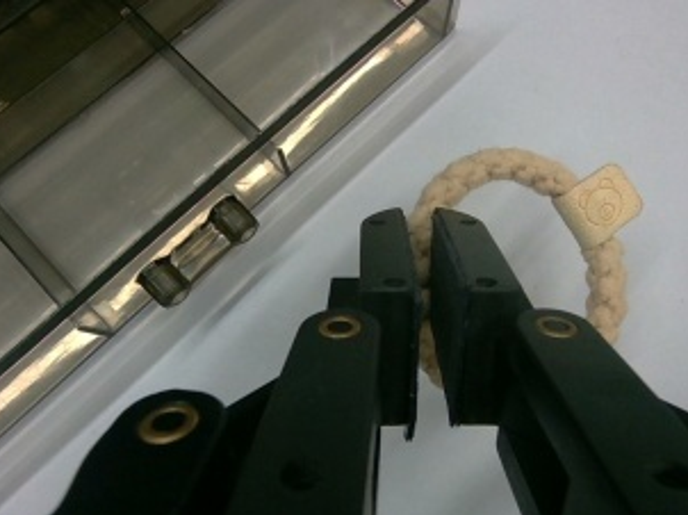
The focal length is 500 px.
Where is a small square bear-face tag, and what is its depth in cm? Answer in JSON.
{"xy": [598, 206], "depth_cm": 10.6}
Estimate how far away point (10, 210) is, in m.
0.156
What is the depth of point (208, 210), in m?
0.134
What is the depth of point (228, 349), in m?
0.147
